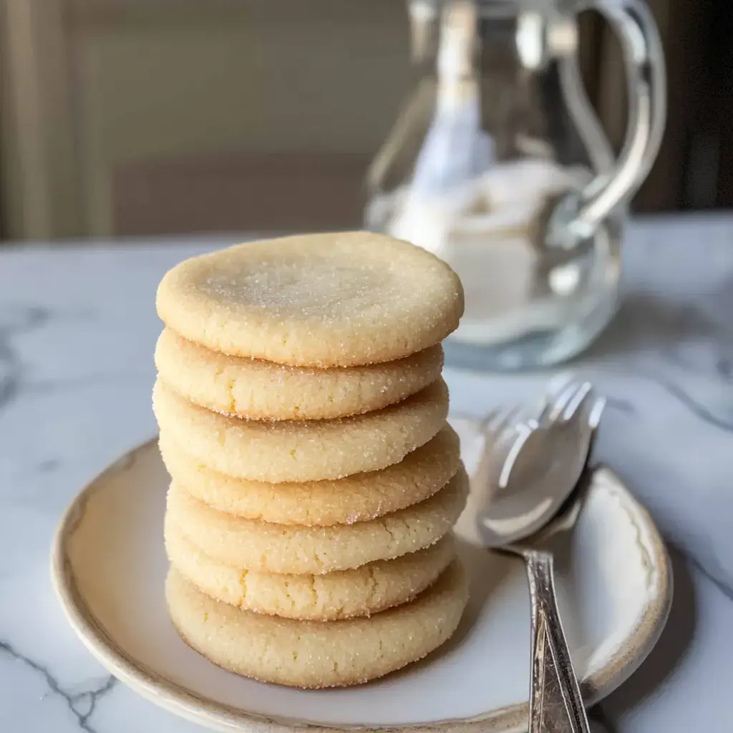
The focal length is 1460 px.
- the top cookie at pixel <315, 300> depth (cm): 33.5
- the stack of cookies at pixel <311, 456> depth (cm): 31.9
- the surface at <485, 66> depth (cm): 48.6
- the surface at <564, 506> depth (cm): 39.0
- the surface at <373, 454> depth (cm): 32.1
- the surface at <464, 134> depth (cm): 49.3
